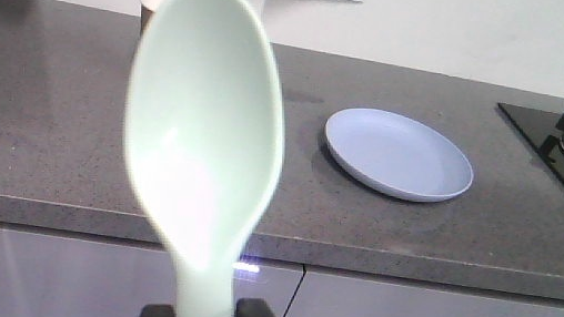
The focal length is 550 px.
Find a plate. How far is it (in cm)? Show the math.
Pixel: (389, 152)
Edge pixels: (327, 121), (465, 190)
Span in pixels = √((465 − 327)² + (190 − 121)²) = 154 px
True span ≈ 22.1 cm
Distance from the camera = focal length × true span / span in pixels = 550 × 22.1 / 154 = 78.9 cm
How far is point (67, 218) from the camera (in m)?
0.65
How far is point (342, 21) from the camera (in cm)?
111.3
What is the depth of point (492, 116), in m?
1.06
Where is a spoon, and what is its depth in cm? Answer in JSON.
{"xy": [204, 128], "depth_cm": 13.6}
